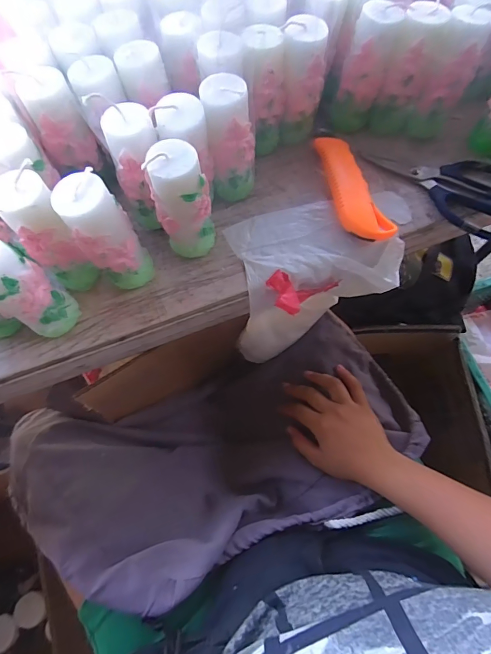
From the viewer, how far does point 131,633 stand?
396 millimetres

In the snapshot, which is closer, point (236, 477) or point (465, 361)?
point (236, 477)

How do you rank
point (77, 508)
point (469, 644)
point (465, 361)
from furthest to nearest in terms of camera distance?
point (465, 361) → point (77, 508) → point (469, 644)

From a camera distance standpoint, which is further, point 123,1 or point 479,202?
point 479,202

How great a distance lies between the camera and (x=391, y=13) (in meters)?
0.330

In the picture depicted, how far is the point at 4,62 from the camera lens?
310mm

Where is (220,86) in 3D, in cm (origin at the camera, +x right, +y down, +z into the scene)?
(-1.9, -18.5, 29.5)

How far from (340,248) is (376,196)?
0.249 feet

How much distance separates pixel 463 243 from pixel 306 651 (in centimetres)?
75.3

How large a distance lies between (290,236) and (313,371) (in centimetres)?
20.6

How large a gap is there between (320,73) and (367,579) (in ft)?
1.453

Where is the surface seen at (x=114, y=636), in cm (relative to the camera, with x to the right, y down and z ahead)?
(-13.8, 32.7, 40.4)

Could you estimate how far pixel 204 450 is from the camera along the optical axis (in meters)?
0.510

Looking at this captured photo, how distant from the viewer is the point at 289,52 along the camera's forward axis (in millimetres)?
328

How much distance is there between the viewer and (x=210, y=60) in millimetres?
315

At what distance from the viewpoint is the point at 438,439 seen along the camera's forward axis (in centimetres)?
89.4

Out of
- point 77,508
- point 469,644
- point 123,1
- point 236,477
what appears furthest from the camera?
point 236,477

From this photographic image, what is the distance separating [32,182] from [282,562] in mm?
402

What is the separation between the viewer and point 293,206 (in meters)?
0.386

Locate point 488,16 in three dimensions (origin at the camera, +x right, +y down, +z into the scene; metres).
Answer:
(0.209, -0.267, 0.330)

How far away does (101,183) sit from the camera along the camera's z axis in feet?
0.874

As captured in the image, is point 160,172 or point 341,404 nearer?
point 160,172

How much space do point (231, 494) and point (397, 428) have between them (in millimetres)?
225
